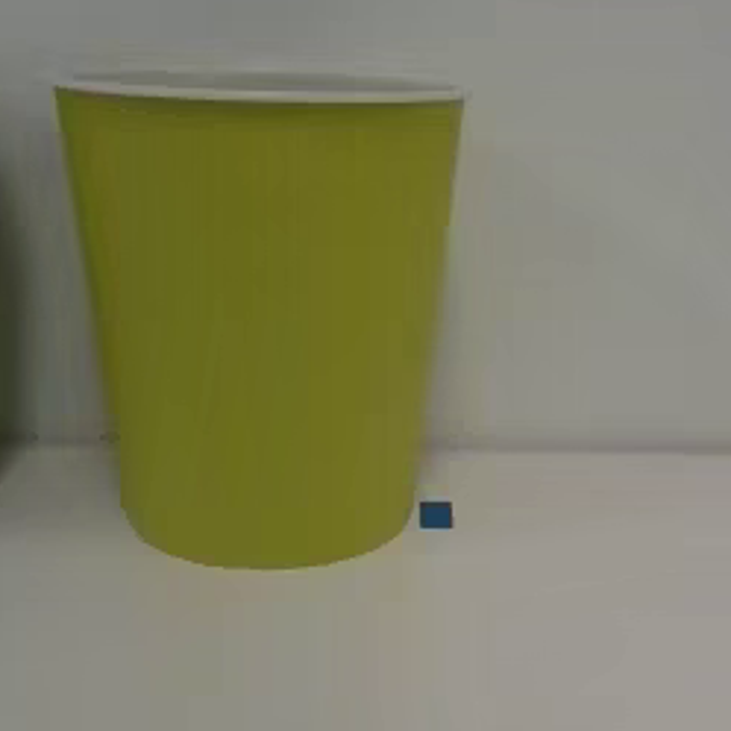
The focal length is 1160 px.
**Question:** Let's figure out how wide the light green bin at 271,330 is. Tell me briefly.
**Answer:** I'd estimate 17.1 cm.

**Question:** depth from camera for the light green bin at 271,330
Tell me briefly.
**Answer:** The light green bin at 271,330 sits about 52.6 cm away.

